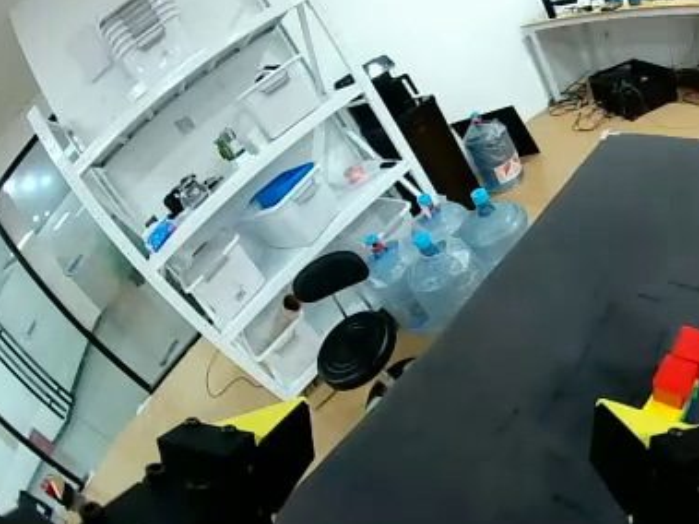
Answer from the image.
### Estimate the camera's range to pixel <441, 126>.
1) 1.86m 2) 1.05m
1

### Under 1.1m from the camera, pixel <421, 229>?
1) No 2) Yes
1

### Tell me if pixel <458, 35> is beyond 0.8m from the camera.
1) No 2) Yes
2

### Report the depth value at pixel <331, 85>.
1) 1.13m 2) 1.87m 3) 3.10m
2

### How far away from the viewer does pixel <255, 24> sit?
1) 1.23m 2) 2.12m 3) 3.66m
1

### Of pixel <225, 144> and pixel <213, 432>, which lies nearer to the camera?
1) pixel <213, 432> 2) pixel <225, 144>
1

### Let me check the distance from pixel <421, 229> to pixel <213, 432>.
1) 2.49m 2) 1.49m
2

